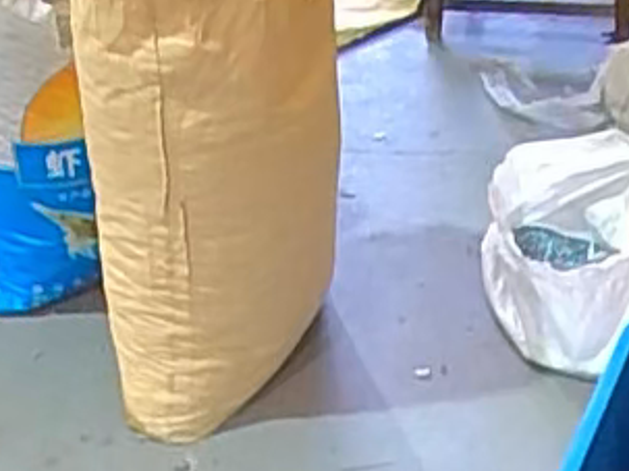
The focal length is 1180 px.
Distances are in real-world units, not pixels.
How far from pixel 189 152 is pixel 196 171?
32 mm

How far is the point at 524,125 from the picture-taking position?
2414 millimetres

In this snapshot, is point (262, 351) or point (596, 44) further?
point (596, 44)

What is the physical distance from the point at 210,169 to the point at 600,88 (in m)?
1.250

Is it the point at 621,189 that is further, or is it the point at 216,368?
the point at 621,189

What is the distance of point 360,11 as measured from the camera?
114.40 inches

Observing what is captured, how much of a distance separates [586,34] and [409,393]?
1382 millimetres

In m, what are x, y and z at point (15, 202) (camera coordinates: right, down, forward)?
(-0.447, -0.051, 1.788)

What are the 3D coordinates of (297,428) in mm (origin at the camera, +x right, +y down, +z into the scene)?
(-23, 272, 1680)

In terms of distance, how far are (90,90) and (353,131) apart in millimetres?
971

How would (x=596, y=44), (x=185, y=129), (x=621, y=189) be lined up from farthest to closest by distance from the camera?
(x=596, y=44) → (x=621, y=189) → (x=185, y=129)

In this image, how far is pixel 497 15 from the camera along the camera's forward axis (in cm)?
281.8

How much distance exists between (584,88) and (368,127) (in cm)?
47.4

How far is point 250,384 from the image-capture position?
5.445 feet

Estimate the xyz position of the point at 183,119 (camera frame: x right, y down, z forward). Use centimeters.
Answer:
(-15.6, -13.9, 141.1)

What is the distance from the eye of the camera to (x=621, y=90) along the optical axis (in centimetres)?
233.1

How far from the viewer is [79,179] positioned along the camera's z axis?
67.73 inches

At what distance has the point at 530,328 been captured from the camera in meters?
1.796

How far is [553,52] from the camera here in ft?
9.488

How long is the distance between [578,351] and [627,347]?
0.570 meters

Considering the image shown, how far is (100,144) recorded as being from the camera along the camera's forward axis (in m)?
1.515

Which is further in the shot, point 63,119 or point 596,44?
point 596,44

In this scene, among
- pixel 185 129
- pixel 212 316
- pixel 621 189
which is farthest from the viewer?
pixel 621 189
